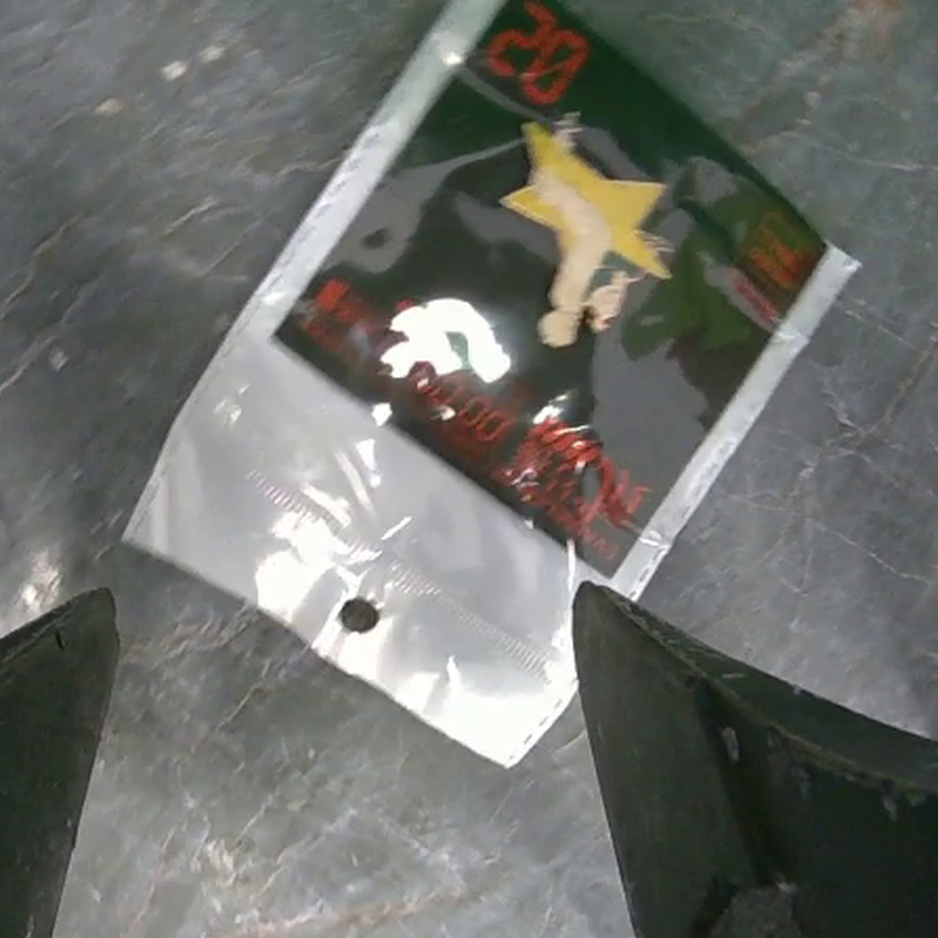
Operator: How far is the dark printed card beyond where the jaws currently end, along the gripper axis, in m?
Robot: 0.052 m.
Operator: am i left of the dark printed card
Robot: yes
